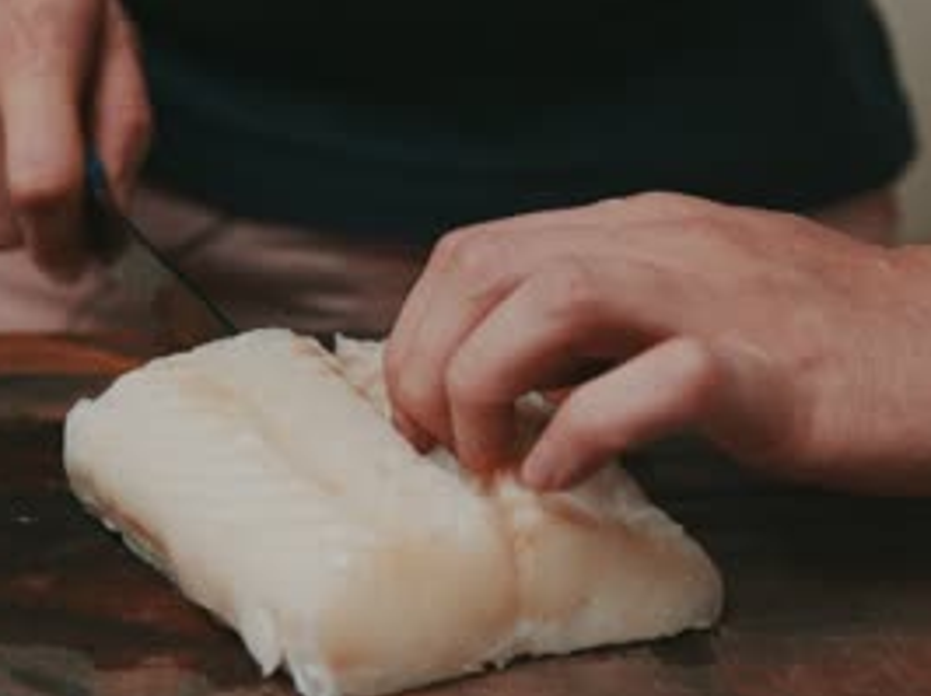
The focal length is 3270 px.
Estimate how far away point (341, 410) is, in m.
0.759
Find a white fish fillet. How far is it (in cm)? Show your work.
Pixel: (365, 522)
Endpoints: (71, 431), (708, 620)
Span in the image = sqrt((708 - 71)^2 + (620 - 431)^2) = 664 px
Physical span ≈ 14.7 cm
Distance = focal length * physical span / span in the image = 3270 * 14.7 / 664 = 72.4 cm
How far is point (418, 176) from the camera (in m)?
0.905
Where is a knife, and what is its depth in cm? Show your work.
Pixel: (148, 278)
Endpoints: (89, 155), (197, 344)
Span in the image = sqrt((197 - 89)^2 + (344 - 155)^2) = 218 px
Physical span ≈ 5.7 cm
Distance = focal length * physical span / span in the image = 3270 * 5.7 / 218 = 85.5 cm
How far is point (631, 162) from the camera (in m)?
0.923
